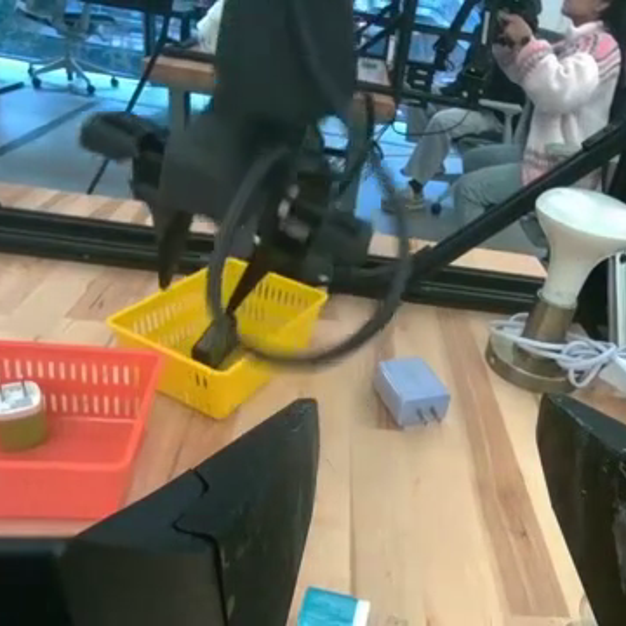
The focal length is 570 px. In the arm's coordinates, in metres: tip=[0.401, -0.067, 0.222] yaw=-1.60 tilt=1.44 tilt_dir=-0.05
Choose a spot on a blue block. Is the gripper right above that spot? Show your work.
Blue block: at (409, 388)
Spot straight below the gripper: below the image
Offset right in the image: about 0.040 m
Offset up in the image: about 0.291 m
Image right, in the arm's axes = (cos(yaw), sin(yaw)) = (cos(-1.60), sin(-1.60)) = (-0.029, -1.000)
Image up, in the arm's axes = (-sin(yaw), cos(yaw)) = (1.000, -0.029)
Move = offset right * image right + offset up * image up = 0.040 * (-0.029, -1.000) + 0.291 * (1.000, -0.029) = (0.290, -0.048) m
Goal = tip + move = (0.401, -0.067) + (0.290, -0.048) = (0.691, -0.115) m
Length of the move = sqrt(0.290^2 + (-0.048)^2) = 0.294 m
Lined up (within 0.02 m)? 0.294 >= 0.02, so no
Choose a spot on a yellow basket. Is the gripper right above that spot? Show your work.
Yellow basket: at (162, 324)
Spot straight below the gripper: below the image
Offset right in the image: about -0.171 m
Offset up in the image: about 0.323 m
Image right, in the arm's axes = (cos(yaw), sin(yaw)) = (cos(-1.60), sin(-1.60)) = (-0.029, -1.000)
Image up, in the arm's axes = (-sin(yaw), cos(yaw)) = (1.000, -0.029)
Move = offset right * image right + offset up * image up = -0.171 * (-0.029, -1.000) + 0.323 * (1.000, -0.029) = (0.328, 0.162) m
Goal = tip + move = (0.401, -0.067) + (0.328, 0.162) = (0.729, 0.095) m
Length of the move = sqrt(0.328^2 + 0.162^2) = 0.366 m
Lined up (within 0.02 m)? 0.366 >= 0.02, so no
